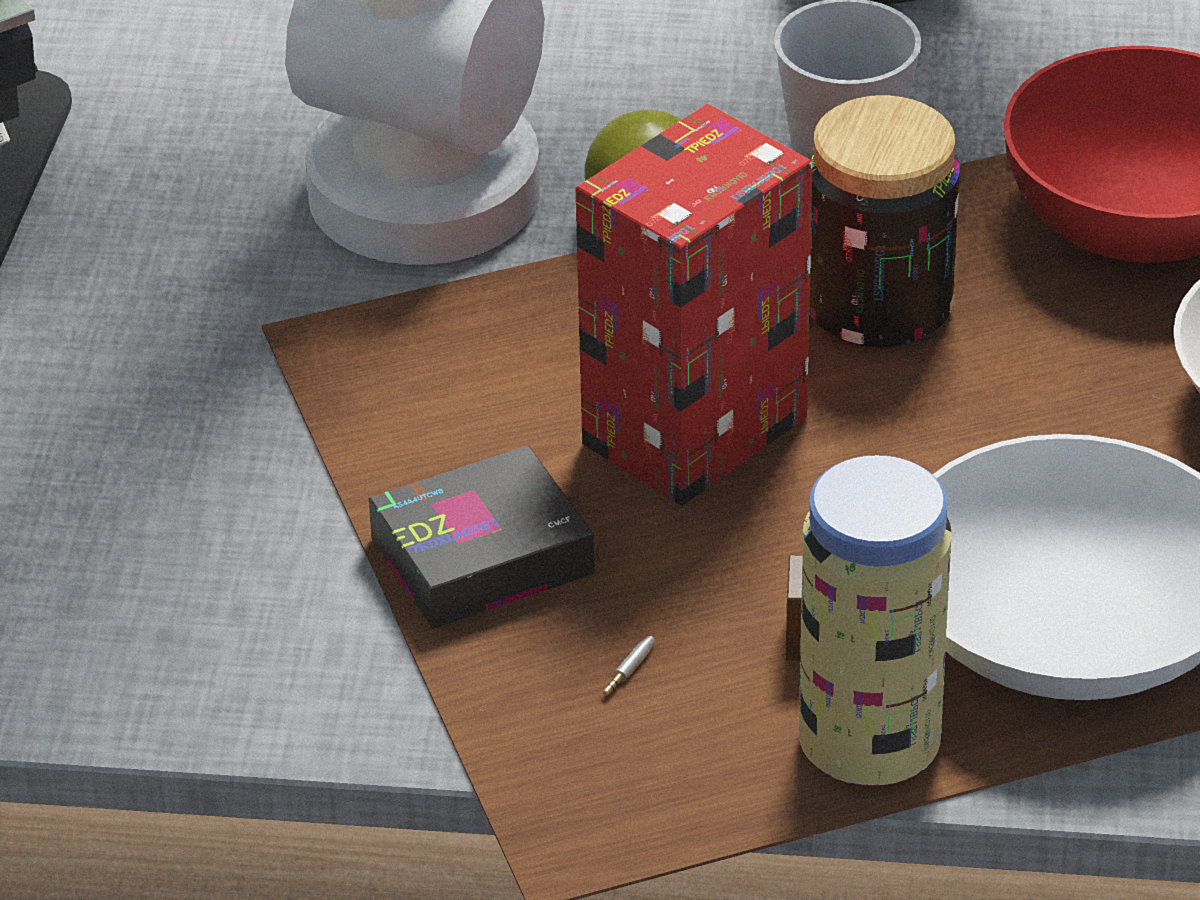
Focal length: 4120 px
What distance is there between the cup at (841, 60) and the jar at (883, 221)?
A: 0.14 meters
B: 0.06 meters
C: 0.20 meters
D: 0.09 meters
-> C: 0.20 meters
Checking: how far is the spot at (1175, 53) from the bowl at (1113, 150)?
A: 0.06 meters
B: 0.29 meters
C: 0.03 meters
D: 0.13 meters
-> A: 0.06 meters
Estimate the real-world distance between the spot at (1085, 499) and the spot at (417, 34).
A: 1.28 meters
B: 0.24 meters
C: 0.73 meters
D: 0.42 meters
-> D: 0.42 meters
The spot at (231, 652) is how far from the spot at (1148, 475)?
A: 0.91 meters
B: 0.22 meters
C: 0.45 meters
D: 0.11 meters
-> C: 0.45 meters
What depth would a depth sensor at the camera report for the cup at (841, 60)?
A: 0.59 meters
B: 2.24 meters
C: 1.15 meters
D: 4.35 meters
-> B: 2.24 meters
